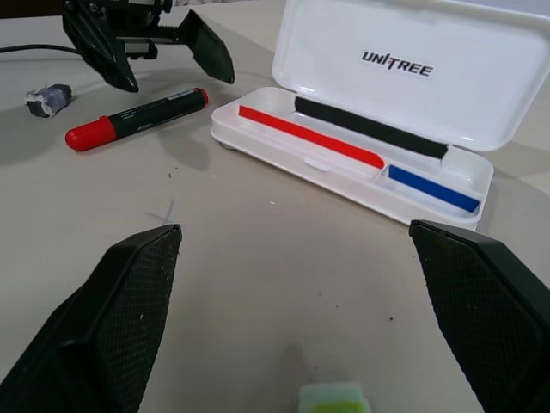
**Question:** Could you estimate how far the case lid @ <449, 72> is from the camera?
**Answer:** 0.244 metres.

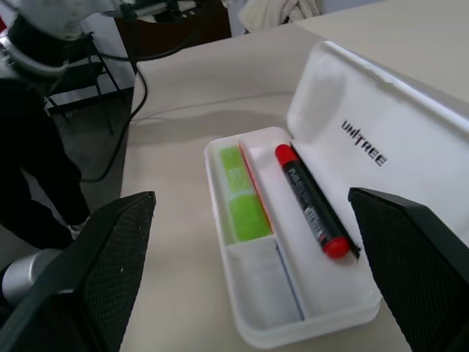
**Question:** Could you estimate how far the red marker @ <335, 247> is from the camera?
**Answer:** 0.188 metres.

